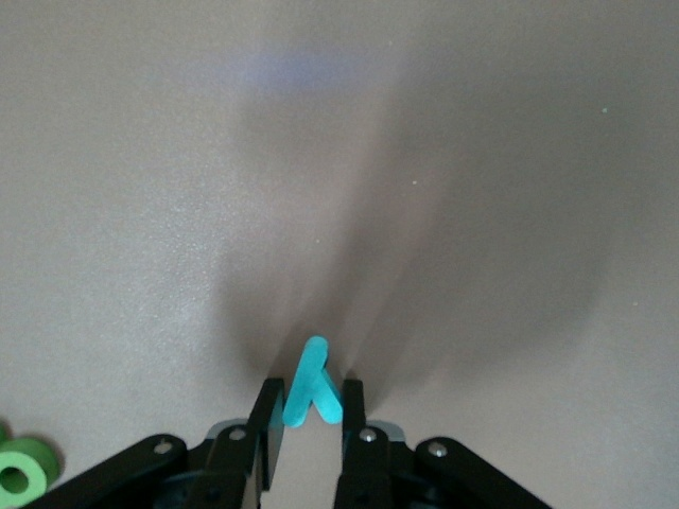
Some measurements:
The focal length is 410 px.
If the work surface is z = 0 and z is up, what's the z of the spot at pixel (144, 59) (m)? 0.000
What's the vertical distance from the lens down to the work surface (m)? 0.144
